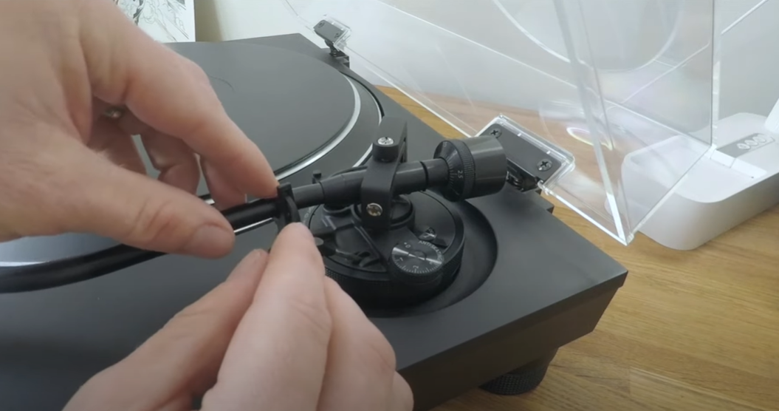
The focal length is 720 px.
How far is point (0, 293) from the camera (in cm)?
42.5
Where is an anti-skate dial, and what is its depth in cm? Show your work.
Pixel: (416, 262)
Endpoints: (390, 260), (443, 263)
Apparent span = √((443 − 390)² + (263 − 260)²) = 53 px
Actual span ≈ 3.0 cm
Depth = focal length × actual span / apparent span = 720 × 3.0 / 53 = 40.8 cm
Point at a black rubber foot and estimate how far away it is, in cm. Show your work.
Pixel: (521, 378)
Endpoints: (487, 392), (556, 353)
Apparent span = √((556 − 487)² + (392 − 353)²) = 79 px
Actual span ≈ 5.3 cm
Depth = focal length × actual span / apparent span = 720 × 5.3 / 79 = 48.3 cm
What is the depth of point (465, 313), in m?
0.419
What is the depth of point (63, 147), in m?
0.349
